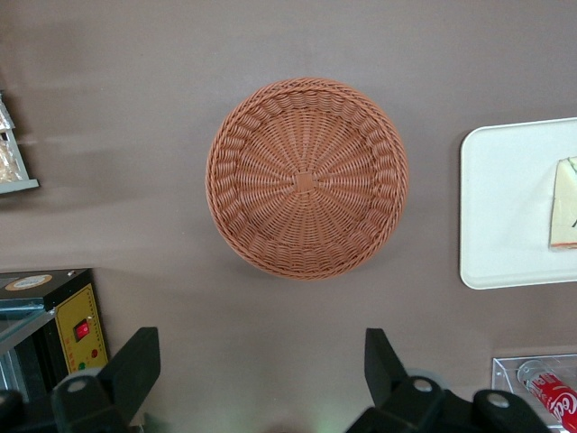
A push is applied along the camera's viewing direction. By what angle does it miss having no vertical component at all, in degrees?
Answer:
78°
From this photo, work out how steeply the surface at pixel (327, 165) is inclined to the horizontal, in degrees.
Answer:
1°
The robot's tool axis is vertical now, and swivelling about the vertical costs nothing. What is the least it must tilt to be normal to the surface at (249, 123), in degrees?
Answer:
57°
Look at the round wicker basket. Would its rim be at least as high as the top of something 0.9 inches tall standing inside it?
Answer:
yes
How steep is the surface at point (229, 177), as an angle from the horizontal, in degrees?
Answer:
51°
